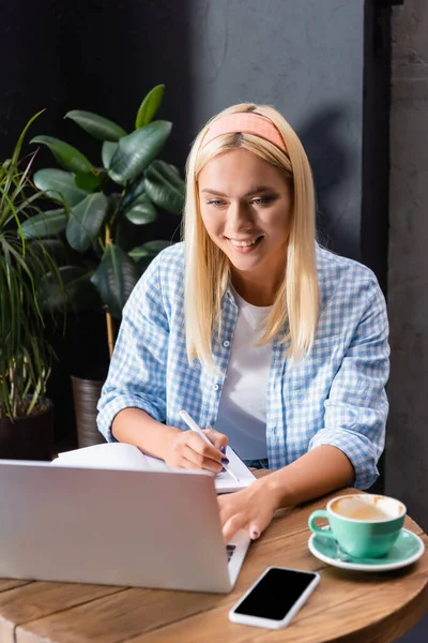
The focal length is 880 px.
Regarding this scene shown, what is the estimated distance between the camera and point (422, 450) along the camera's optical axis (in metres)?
2.69

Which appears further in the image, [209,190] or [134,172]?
[134,172]

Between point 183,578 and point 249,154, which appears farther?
point 249,154

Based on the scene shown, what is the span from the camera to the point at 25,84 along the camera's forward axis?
9.83 feet

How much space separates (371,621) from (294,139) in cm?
94

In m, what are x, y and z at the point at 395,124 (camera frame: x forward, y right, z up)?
(2.54, 0.52, 0.56)

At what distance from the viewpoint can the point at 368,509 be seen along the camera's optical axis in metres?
1.13

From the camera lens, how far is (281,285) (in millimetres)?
1706

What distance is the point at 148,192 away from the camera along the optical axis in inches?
106

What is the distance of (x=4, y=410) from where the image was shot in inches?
104

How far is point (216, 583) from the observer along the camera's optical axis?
1025 mm

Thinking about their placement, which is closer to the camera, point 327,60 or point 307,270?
point 307,270

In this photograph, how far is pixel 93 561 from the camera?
1.04 m

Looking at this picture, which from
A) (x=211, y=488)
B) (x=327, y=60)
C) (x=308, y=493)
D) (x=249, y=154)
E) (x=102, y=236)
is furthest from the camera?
(x=102, y=236)

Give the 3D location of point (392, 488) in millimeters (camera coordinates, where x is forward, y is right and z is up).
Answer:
(2736, 552, -515)

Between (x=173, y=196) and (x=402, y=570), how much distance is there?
1.74 metres

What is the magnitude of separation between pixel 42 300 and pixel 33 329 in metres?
0.09

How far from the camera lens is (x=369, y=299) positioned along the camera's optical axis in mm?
1659

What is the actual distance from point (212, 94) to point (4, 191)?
2.33 feet

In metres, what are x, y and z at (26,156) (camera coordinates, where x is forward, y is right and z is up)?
(2.90, -0.62, 0.54)

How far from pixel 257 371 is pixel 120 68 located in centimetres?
164

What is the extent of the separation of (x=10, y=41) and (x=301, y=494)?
2.16m

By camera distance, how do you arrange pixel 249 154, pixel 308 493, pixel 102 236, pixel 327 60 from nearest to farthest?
pixel 308 493 → pixel 249 154 → pixel 327 60 → pixel 102 236
